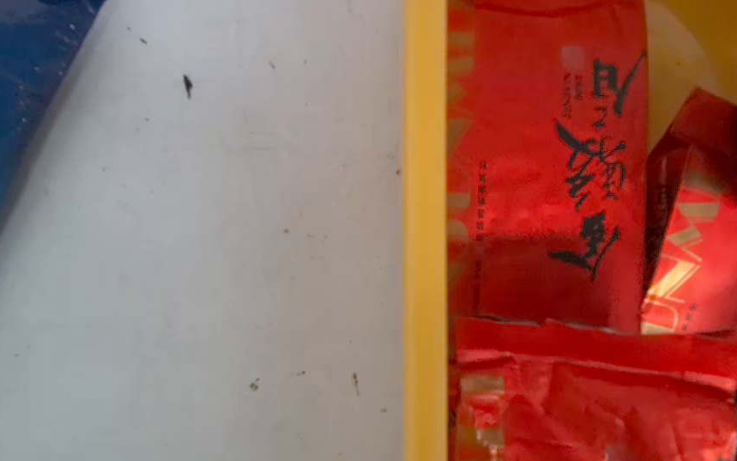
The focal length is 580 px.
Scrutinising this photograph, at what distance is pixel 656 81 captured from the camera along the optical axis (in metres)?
0.155

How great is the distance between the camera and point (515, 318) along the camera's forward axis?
0.129m

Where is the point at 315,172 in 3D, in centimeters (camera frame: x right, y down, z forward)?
(-1.2, -1.2, 14.0)

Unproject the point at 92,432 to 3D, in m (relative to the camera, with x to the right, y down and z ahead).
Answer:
(-0.061, 0.042, 0.128)

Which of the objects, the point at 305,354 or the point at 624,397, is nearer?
the point at 624,397

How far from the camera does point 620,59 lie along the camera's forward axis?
0.445 feet

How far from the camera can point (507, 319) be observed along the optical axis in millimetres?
126

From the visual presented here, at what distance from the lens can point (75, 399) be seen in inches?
5.01

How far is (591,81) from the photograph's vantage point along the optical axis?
0.134 m

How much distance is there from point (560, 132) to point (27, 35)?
0.378 ft

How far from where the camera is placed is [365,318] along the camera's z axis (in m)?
0.140

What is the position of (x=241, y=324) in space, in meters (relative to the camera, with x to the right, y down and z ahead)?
(-0.029, 0.021, 0.135)

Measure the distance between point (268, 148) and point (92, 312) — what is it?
0.171ft

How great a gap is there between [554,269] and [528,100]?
0.121ft

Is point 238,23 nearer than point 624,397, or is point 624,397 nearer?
point 624,397

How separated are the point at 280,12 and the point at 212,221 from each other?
4.8cm

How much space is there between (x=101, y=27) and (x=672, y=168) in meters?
0.135

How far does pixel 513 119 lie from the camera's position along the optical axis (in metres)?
0.132

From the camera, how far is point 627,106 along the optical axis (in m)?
0.134

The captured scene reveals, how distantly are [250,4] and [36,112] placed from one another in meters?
0.051

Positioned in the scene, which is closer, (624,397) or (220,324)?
(624,397)
